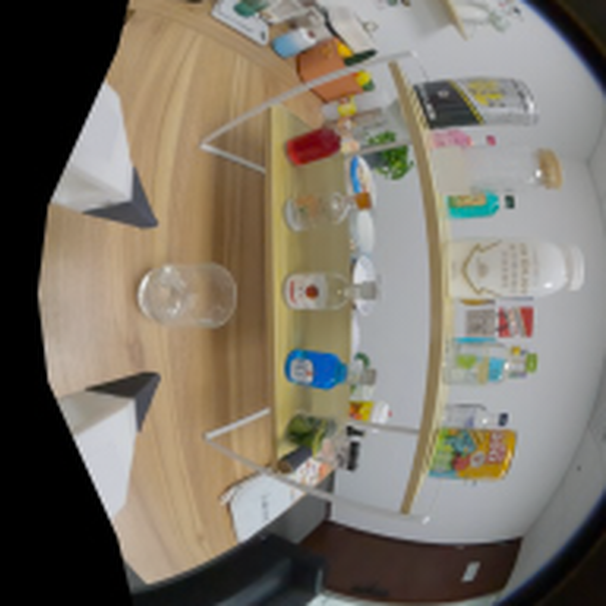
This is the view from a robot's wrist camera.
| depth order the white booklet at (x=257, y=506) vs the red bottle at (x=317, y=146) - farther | white booklet |
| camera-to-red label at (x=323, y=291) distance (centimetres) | 27.2 |
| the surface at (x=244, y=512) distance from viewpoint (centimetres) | 43.0 |
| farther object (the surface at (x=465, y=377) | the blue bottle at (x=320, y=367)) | blue bottle at (x=320, y=367) |
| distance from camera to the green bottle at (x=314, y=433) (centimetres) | 28.5 |
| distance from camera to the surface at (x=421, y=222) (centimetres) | 186.7 |
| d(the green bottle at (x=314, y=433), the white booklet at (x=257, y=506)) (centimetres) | 35.2 |
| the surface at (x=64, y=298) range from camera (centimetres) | 22.4 |
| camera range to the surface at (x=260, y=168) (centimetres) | 48.9 |
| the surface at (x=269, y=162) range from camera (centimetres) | 28.8 |
